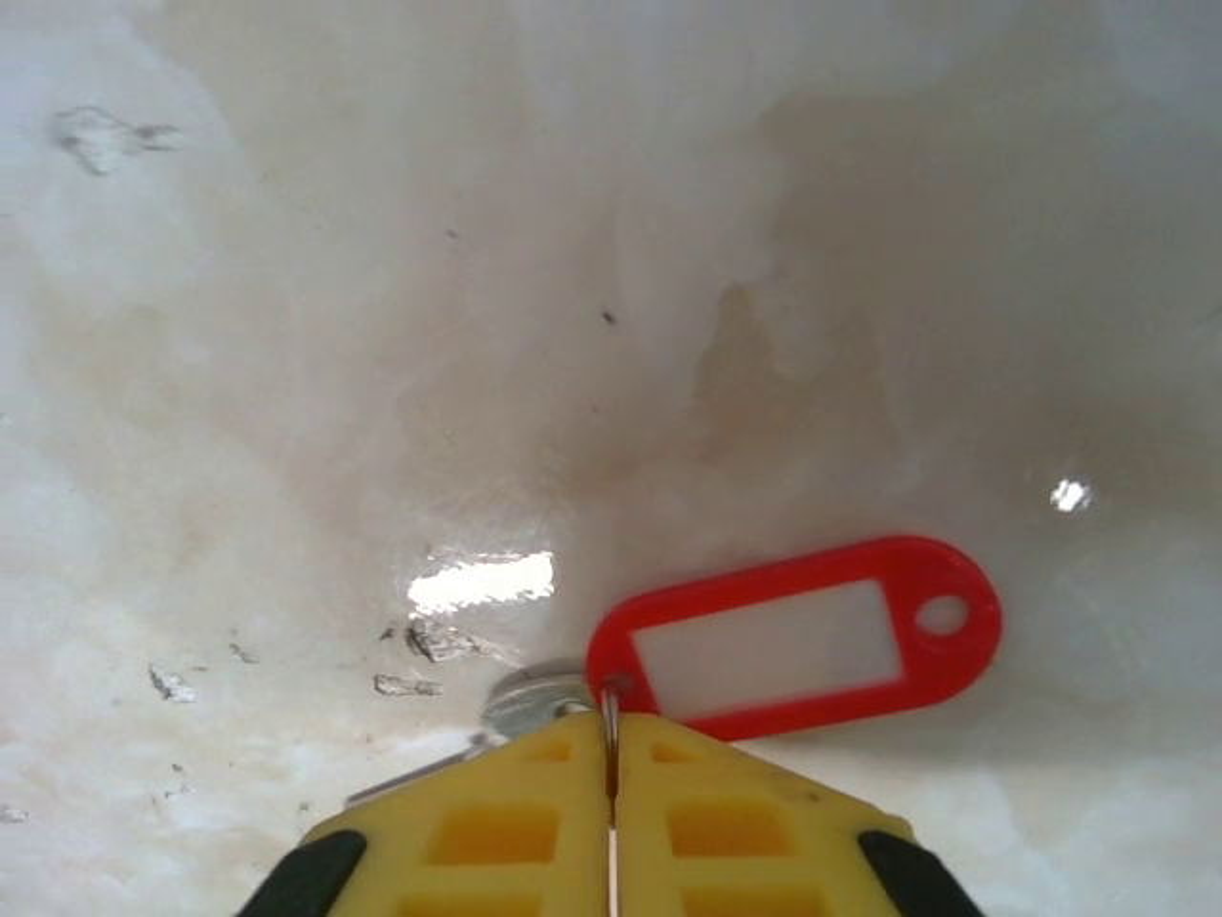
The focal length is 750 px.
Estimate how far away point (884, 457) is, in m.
0.081
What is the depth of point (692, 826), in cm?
7.2
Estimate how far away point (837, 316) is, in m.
0.076
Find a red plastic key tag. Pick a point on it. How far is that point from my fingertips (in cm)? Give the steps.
Where the fingertips would meet: pixel (616, 750), depth ≈ 9.3 cm
Red plastic key tag: pixel (884, 625), depth ≈ 8.7 cm
Forward = object depth - fingertip depth = 8.7 - 9.3 = -0.6 cm
Right of the fingertips ≈ 3.1 cm
Down from the fingertips ≈ -1.7 cm
Distance = √(forward² + right² + down²) = √((-0.6)² + 3.1² + (-1.7)²) = 3.6 cm
